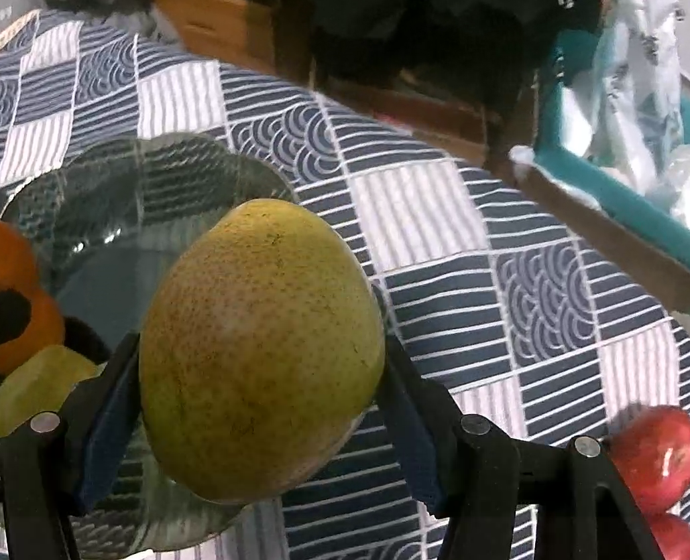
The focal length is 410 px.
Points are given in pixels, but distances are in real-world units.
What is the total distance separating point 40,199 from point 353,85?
602 mm

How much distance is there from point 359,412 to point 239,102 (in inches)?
10.59

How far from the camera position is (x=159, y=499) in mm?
174

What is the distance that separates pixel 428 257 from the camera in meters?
0.243

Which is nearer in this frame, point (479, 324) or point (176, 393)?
point (176, 393)

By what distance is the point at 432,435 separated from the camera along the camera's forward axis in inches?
3.19

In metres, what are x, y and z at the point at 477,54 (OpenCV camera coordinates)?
(0.202, -0.305, 0.501)

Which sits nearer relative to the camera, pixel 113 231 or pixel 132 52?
pixel 113 231

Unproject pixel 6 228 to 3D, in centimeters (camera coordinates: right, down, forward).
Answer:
(-12.6, -1.7, 11.7)

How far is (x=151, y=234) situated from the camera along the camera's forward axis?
0.256 m

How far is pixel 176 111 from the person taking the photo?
0.293 meters

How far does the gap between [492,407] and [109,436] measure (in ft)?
0.662

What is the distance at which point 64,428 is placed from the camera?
0.217 ft

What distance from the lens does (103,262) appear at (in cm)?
24.4

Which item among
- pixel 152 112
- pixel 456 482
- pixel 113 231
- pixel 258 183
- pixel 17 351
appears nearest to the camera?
pixel 456 482

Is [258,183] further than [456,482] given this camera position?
Yes

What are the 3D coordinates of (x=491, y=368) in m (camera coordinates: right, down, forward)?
(0.087, 0.052, 0.227)

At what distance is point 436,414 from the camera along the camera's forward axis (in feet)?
0.284

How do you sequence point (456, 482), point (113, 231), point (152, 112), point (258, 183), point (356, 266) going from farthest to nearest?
point (152, 112) → point (113, 231) → point (258, 183) → point (356, 266) → point (456, 482)

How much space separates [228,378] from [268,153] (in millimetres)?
227

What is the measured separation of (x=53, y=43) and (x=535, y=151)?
1.753ft

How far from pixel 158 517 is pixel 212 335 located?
0.470 feet

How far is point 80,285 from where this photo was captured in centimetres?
23.5
